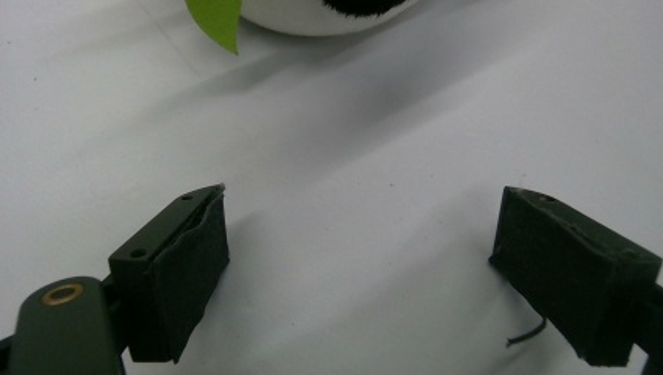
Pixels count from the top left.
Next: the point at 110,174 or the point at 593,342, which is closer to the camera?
The point at 593,342
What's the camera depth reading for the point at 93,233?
10.5cm
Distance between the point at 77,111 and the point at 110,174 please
3.5cm
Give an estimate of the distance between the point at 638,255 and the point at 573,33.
13.7cm
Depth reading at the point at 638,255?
6.2cm
